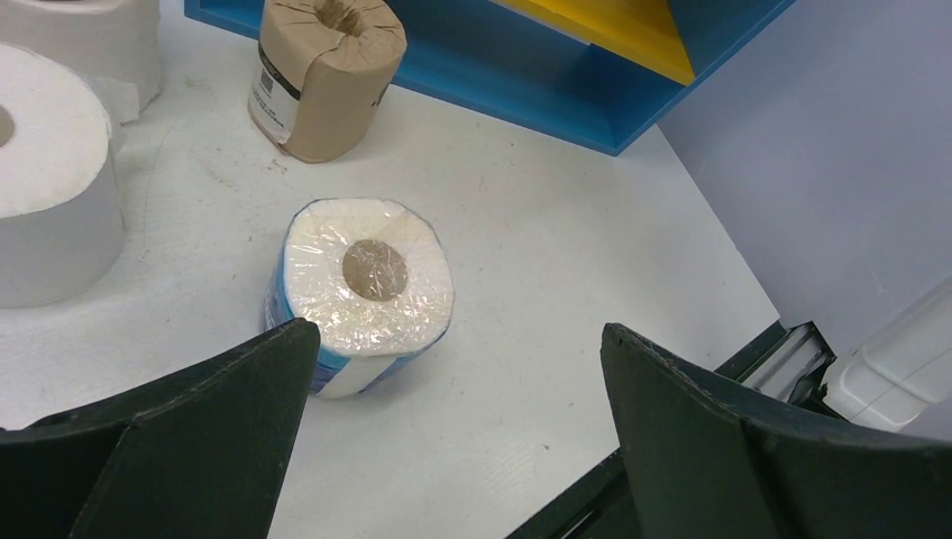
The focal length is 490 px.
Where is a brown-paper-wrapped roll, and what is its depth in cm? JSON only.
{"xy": [331, 42], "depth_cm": 34.5}
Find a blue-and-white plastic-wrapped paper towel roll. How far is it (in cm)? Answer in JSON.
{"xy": [362, 280], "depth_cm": 28.0}
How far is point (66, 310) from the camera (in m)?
0.300
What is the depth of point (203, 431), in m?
0.088
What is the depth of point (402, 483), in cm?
35.2
